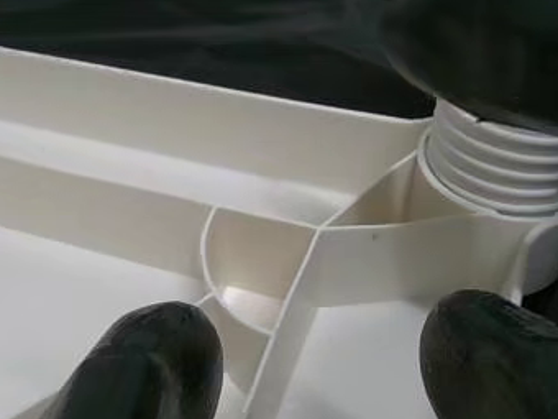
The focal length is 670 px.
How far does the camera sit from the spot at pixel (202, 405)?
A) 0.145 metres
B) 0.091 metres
B
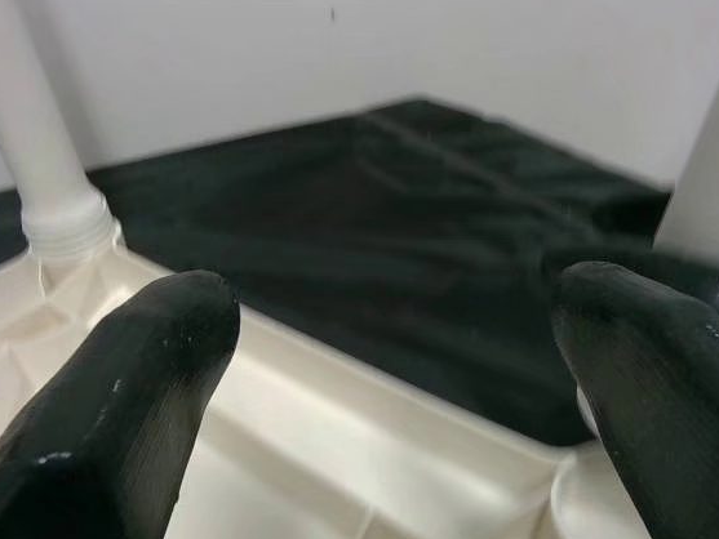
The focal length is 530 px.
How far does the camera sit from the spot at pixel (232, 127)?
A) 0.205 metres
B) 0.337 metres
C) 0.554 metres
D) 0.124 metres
C
